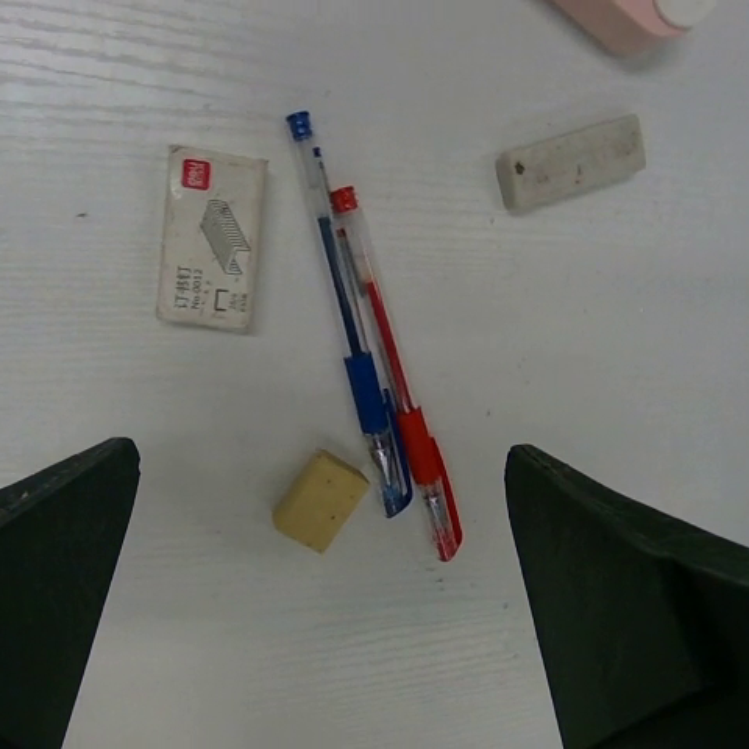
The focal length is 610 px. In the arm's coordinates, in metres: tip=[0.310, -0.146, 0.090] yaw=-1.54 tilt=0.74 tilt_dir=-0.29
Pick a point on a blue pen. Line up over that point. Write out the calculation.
Blue pen: at (375, 412)
Where the gripper would land: (268, 394)
Offset right in the picture: about 0.038 m
Offset up in the picture: about -0.007 m
Picture right, in the arm's axes = (cos(yaw), sin(yaw)) = (cos(-1.54), sin(-1.54)) = (0.031, -1.000)
Picture up, in the arm's axes = (-sin(yaw), cos(yaw)) = (1.000, 0.031)
Move = offset right * picture right + offset up * picture up = 0.038 * (0.031, -1.000) + (-0.007) * (1.000, 0.031) = (-0.006, -0.038) m
Goal = tip + move = (0.310, -0.146) + (-0.006, -0.038) = (0.304, -0.184) m
Distance to move = sqrt((-0.006)^2 + (-0.038)^2) = 0.038 m
Lined up before moving (within 0.02 m)? 0.038 >= 0.02, so no
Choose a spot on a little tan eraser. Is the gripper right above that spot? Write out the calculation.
Little tan eraser: at (326, 490)
Where the gripper would land: (268, 394)
Offset right in the picture: about 0.019 m
Offset up in the picture: about -0.035 m
Picture right, in the arm's axes = (cos(yaw), sin(yaw)) = (cos(-1.54), sin(-1.54)) = (0.031, -1.000)
Picture up, in the arm's axes = (-sin(yaw), cos(yaw)) = (1.000, 0.031)
Move = offset right * picture right + offset up * picture up = 0.019 * (0.031, -1.000) + (-0.035) * (1.000, 0.031) = (-0.034, -0.020) m
Goal = tip + move = (0.310, -0.146) + (-0.034, -0.020) = (0.276, -0.166) m
Distance to move = sqrt((-0.034)^2 + (-0.020)^2) = 0.039 m
Lined up (within 0.02 m)? 0.039 >= 0.02, so no
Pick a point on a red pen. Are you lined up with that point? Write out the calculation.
Red pen: at (428, 467)
Where the gripper would land: (268, 394)
Offset right in the picture: about 0.059 m
Offset up in the picture: about -0.030 m
Picture right, in the arm's axes = (cos(yaw), sin(yaw)) = (cos(-1.54), sin(-1.54)) = (0.031, -1.000)
Picture up, in the arm's axes = (-sin(yaw), cos(yaw)) = (1.000, 0.031)
Move = offset right * picture right + offset up * picture up = 0.059 * (0.031, -1.000) + (-0.030) * (1.000, 0.031) = (-0.028, -0.060) m
Goal = tip + move = (0.310, -0.146) + (-0.028, -0.060) = (0.282, -0.206) m
Distance to move = sqrt((-0.028)^2 + (-0.060)^2) = 0.066 m
Lined up (within 0.02 m)? 0.066 >= 0.02, so no
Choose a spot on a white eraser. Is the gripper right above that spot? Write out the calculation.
White eraser: at (553, 170)
Where the gripper would land: (268, 394)
Offset right in the picture: about 0.100 m
Offset up in the picture: about 0.079 m
Picture right, in the arm's axes = (cos(yaw), sin(yaw)) = (cos(-1.54), sin(-1.54)) = (0.031, -1.000)
Picture up, in the arm's axes = (-sin(yaw), cos(yaw)) = (1.000, 0.031)
Move = offset right * picture right + offset up * picture up = 0.100 * (0.031, -1.000) + 0.079 * (1.000, 0.031) = (0.082, -0.098) m
Goal = tip + move = (0.310, -0.146) + (0.082, -0.098) = (0.392, -0.244) m
Distance to move = sqrt(0.082^2 + (-0.098)^2) = 0.128 m
Lined up (within 0.02 m)? 0.128 >= 0.02, so no
